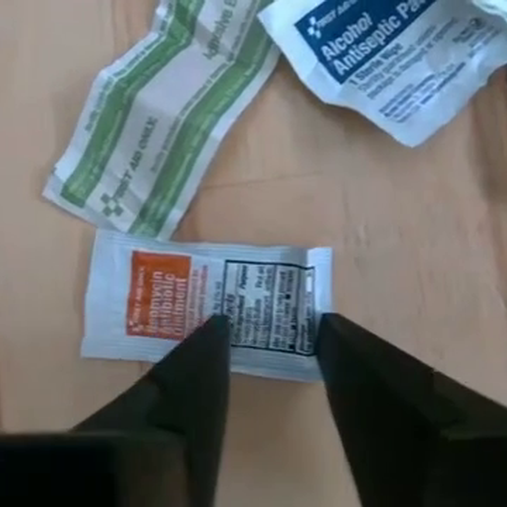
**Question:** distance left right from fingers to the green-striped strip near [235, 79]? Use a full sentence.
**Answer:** The TCP must translate sideways to align with the green-striped strip near [235, 79], by 0.5 inches to the left.

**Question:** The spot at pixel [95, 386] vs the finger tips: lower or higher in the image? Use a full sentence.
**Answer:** The spot at pixel [95, 386] is lower in the image.

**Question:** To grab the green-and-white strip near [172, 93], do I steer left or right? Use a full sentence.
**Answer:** In this image, the green-and-white strip near [172, 93] sits on the gripper's left.

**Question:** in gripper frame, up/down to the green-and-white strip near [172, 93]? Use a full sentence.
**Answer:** In tool coordinates, the vertical delta from the gripper's pointing axis to the green-and-white strip near [172, 93] is 2.1 inches up.

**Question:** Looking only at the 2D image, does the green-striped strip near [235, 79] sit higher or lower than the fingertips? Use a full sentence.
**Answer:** In the 2D image, the green-striped strip near [235, 79] appears higher than the fingertips.

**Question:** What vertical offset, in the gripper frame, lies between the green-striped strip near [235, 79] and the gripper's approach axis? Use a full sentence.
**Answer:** In the tool frame, the up-or-down offset from the tool line to the green-striped strip near [235, 79] is 2.2 inches up.

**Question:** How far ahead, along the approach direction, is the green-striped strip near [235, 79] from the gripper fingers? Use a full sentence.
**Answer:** The forward offset of the green-striped strip near [235, 79] from the gripper's fingertips along the approach axis is 1.1 inches.

